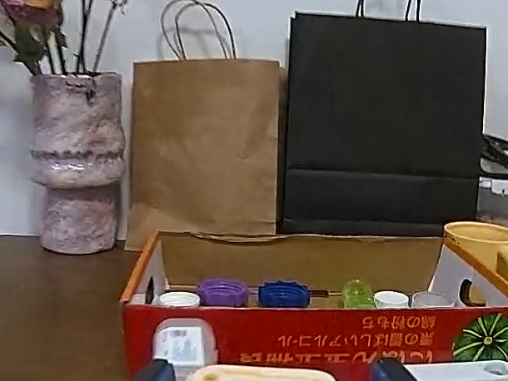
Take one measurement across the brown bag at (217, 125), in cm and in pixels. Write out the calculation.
Real span ≈ 20.6 cm
Edge pixels: (131, 123), (277, 128)
Span in the image = √((277 - 131)² + (128 - 123)²) = 146 px
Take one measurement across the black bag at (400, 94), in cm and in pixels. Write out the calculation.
Real span ≈ 25.6 cm
Edge pixels: (286, 88), (483, 99)
Span in the image = √((483 - 286)² + (99 - 88)²) = 197 px
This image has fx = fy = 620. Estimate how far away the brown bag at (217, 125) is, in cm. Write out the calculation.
Distance = focal length × real span / span in the image = 620 × 20.6 / 146 = 87.5 cm
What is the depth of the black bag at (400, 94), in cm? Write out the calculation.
Distance = focal length × real span / span in the image = 620 × 25.6 / 197 = 80.6 cm
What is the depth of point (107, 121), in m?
0.792
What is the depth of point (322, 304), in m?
0.672
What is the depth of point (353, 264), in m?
0.697
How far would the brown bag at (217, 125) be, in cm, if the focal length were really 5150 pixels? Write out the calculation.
Distance = focal length × real span / span in the image = 5150 × 20.6 / 146 = 726.6 cm
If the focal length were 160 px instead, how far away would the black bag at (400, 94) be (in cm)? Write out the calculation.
Distance = focal length × real span / span in the image = 160 × 25.6 / 197 = 20.8 cm
